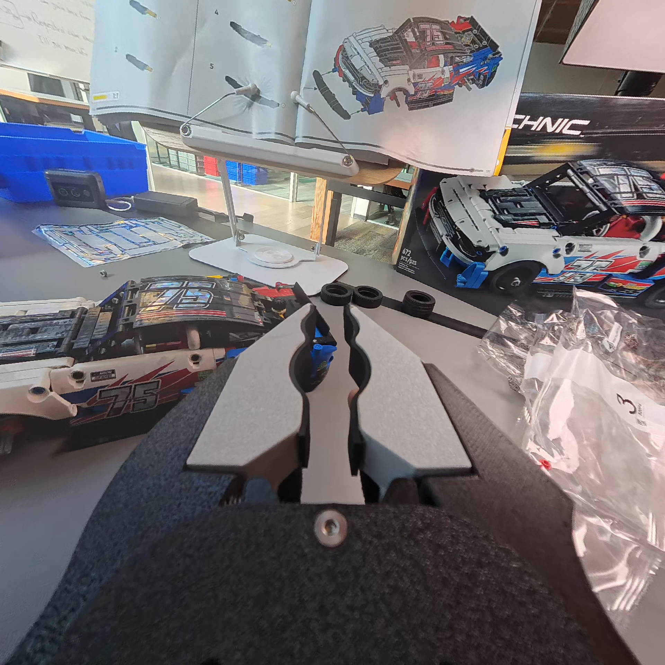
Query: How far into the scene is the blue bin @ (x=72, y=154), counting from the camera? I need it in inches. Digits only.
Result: 21.2
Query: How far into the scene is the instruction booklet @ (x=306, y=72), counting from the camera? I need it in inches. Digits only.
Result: 12.3
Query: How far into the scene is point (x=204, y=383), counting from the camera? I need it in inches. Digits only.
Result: 3.4
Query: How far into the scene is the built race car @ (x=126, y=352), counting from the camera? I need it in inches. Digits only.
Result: 7.4
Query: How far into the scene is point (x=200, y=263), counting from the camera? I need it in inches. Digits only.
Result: 16.5
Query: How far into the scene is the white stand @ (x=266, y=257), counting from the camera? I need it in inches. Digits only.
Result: 17.6
